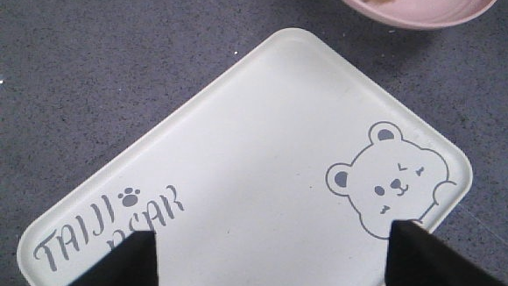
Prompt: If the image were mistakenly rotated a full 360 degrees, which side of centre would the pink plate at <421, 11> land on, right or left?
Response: Right.

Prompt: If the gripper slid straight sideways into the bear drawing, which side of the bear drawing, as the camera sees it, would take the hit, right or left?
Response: Left.

